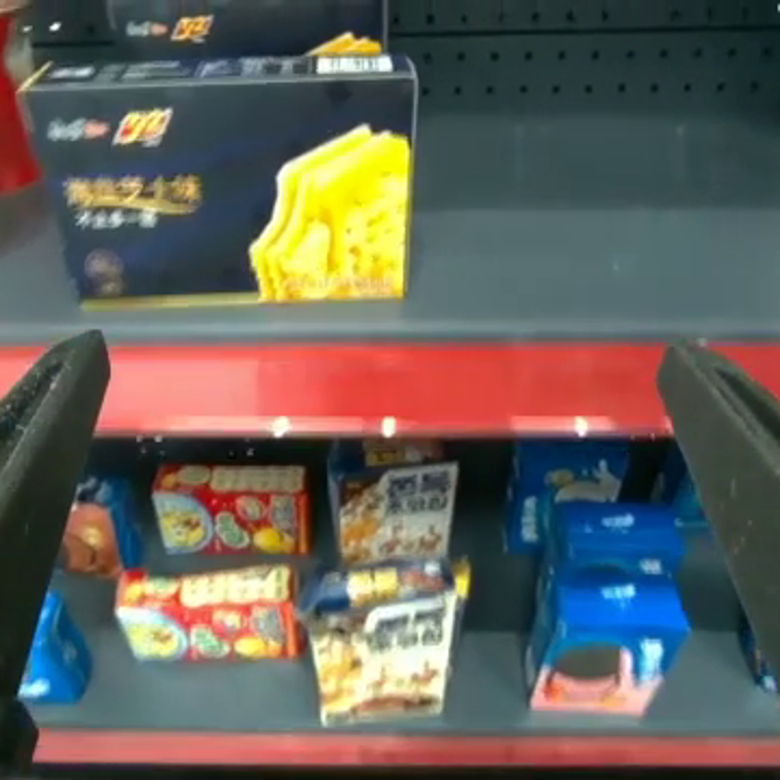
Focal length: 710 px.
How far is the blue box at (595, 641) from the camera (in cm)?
52.2
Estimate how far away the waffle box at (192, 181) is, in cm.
30.9
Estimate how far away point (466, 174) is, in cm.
44.7
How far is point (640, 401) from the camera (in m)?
0.33
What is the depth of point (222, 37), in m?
0.40
